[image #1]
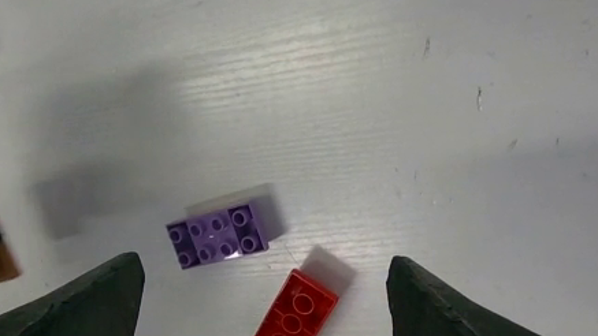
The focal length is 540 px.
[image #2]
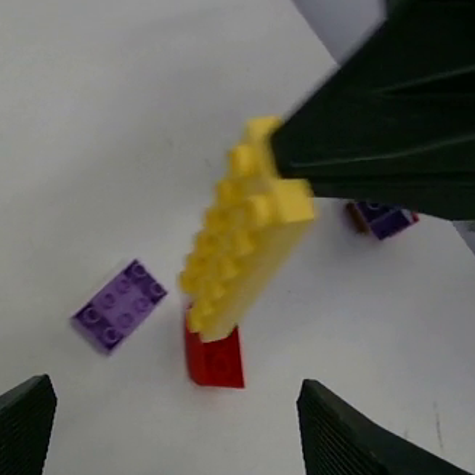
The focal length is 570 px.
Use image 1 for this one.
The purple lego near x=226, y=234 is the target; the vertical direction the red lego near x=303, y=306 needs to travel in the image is up.
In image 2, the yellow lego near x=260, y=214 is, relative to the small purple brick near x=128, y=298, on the right.
